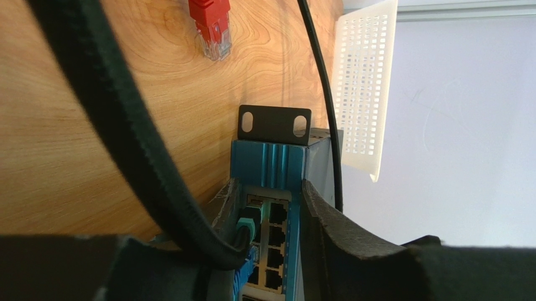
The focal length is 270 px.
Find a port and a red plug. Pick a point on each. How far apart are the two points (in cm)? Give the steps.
Port: at (278, 211), depth ≈ 14.7 cm
Red plug: at (215, 23), depth ≈ 10.4 cm
Difference in the image plane ≈ 8.5 cm
Depth difference = 14.7 - 10.4 = 4.3 cm
Distance = √(difference in the image plane² + depth difference²) = √(8.5² + 4.3²) = 9.5 cm
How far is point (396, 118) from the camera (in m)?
0.73
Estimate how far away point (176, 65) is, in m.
0.10
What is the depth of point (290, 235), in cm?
14.7
